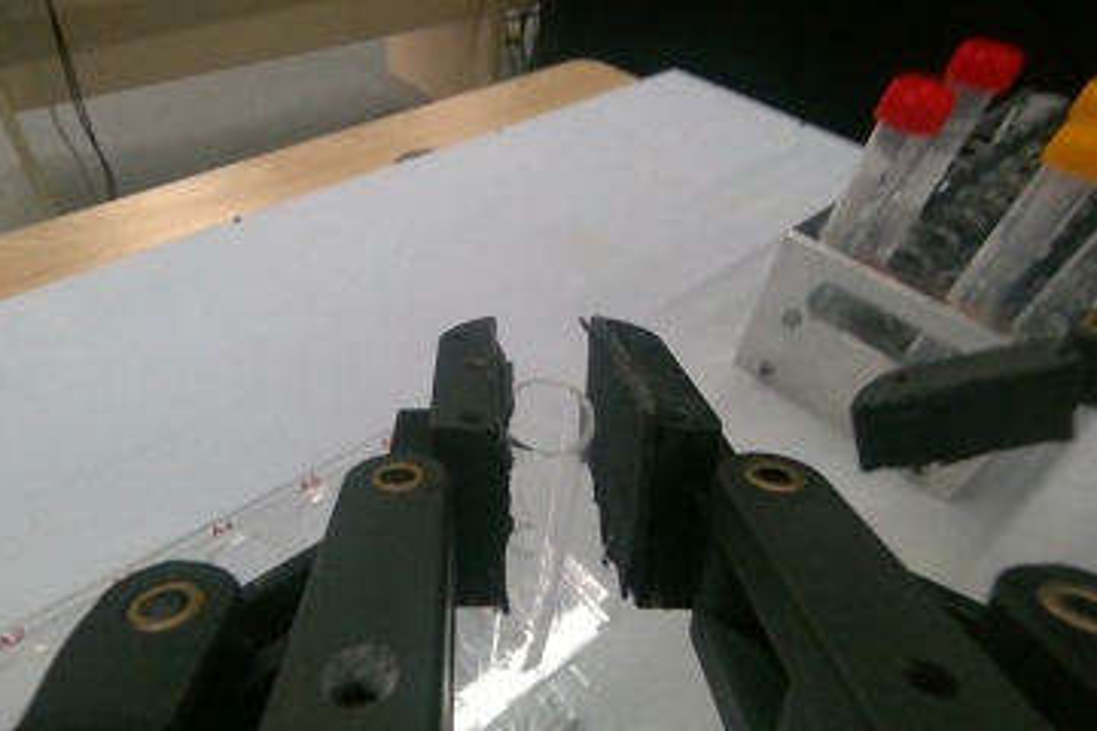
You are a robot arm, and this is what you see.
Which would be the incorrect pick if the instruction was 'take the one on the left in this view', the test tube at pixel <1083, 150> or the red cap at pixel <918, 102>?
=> the test tube
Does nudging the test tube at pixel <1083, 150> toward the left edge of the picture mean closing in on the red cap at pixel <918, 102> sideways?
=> yes
